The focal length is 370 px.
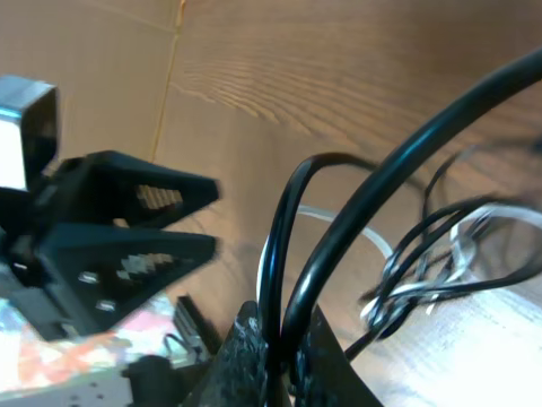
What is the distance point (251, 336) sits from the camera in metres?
0.075

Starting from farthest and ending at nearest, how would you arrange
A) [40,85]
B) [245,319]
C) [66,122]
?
[66,122]
[40,85]
[245,319]

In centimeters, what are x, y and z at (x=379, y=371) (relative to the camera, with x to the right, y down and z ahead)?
(11.0, 17.0, 37.0)

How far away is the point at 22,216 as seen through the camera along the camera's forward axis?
0.198 m

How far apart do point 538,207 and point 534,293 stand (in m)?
0.063

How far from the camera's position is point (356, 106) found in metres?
0.415

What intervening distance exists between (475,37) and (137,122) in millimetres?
797

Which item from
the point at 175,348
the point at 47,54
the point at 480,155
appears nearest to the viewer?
the point at 480,155

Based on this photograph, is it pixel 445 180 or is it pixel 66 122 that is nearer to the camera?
pixel 445 180

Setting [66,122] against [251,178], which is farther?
[66,122]

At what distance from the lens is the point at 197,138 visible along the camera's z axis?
0.758 m

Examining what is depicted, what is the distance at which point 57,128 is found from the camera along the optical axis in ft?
0.663

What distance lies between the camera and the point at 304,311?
7.9 cm

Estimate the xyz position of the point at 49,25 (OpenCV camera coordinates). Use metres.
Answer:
(-0.467, -0.374, 0.762)

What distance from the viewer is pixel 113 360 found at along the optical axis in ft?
3.766

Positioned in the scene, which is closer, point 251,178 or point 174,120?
point 251,178

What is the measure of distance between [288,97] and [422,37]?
20.6 centimetres

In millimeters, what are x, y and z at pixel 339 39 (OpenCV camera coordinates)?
(83, -200, 443)

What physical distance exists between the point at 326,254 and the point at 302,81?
45.3 centimetres

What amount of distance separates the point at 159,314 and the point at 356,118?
3.275ft

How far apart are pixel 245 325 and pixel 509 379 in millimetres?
291

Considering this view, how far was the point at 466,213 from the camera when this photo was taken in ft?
1.014

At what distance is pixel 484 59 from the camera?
1.000ft
